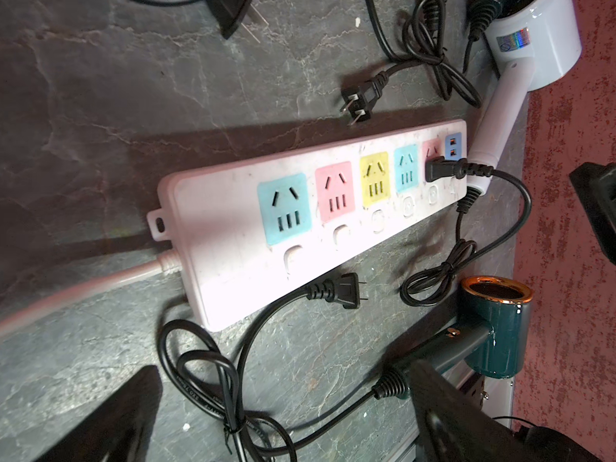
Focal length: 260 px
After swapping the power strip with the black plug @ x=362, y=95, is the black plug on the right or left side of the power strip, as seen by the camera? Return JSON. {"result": "left"}
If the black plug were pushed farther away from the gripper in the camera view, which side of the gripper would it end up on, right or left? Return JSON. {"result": "right"}
